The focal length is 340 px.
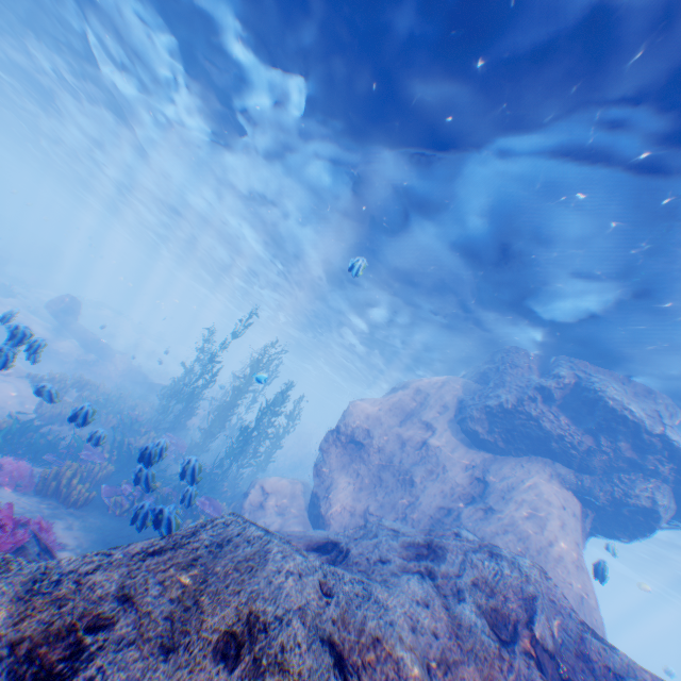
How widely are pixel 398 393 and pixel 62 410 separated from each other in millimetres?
13534

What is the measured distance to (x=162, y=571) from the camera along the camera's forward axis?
110 inches

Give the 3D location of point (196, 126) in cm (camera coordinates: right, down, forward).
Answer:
(-597, -888, 1411)

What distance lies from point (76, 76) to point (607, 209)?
23005 mm

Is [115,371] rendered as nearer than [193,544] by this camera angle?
No

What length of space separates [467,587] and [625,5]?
28.6ft

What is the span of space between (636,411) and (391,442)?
7.87 meters

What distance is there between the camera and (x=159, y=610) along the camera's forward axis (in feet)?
8.30

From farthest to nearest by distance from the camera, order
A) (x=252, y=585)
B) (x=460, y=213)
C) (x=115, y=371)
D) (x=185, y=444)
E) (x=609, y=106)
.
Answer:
(x=115, y=371) > (x=185, y=444) > (x=460, y=213) > (x=609, y=106) > (x=252, y=585)

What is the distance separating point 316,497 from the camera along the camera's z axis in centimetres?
1220

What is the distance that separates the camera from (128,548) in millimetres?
2848

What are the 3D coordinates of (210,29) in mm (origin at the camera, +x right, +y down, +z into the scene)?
(-3634, -8676, 9492)

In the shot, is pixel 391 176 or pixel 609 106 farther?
pixel 391 176

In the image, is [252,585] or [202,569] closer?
[252,585]

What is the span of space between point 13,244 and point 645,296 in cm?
5822

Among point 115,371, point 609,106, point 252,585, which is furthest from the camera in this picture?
point 115,371

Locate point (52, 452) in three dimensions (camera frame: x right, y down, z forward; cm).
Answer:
(-890, 347, 1053)

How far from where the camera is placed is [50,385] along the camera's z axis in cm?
799

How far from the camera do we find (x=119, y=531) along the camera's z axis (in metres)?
8.18

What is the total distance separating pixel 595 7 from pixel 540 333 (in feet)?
31.4

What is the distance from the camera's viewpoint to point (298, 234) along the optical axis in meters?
17.2

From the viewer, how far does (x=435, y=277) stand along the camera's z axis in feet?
43.9

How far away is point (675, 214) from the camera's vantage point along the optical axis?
676 centimetres
